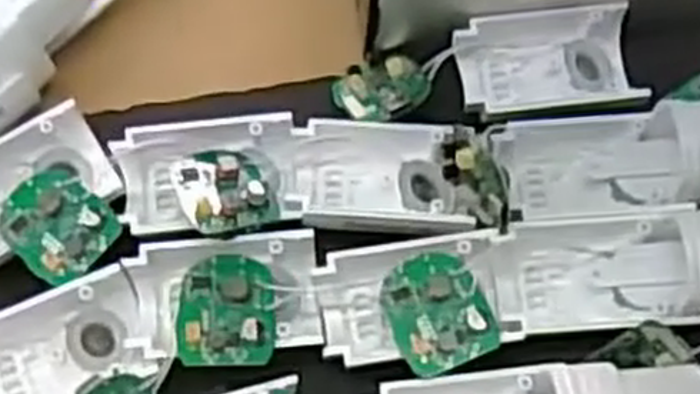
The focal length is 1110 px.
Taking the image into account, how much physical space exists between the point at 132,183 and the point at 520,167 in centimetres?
12.6

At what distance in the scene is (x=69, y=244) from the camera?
0.333m

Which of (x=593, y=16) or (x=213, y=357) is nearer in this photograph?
(x=213, y=357)

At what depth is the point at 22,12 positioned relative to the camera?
1.160ft

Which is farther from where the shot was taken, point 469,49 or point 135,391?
point 469,49

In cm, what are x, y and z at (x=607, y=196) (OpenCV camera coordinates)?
(8.2, 0.0, 35.6)

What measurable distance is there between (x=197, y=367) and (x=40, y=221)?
0.218ft

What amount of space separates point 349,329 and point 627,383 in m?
0.084

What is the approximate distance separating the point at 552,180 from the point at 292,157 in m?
0.084

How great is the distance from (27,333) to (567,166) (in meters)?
0.178

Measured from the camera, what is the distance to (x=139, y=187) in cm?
35.6

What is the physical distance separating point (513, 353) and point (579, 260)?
1.73 inches

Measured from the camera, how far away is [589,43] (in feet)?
1.228

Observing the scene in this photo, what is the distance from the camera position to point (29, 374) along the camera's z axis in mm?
335

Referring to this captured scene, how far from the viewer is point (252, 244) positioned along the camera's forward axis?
1.091ft

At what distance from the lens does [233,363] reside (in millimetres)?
320

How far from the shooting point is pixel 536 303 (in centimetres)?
34.9

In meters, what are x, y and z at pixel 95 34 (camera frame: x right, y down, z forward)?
(-0.092, -0.058, 0.392)

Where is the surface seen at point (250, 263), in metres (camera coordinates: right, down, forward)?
(-0.030, 0.020, 0.332)

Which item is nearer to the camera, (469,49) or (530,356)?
(530,356)

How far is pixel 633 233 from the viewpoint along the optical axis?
34.4 centimetres
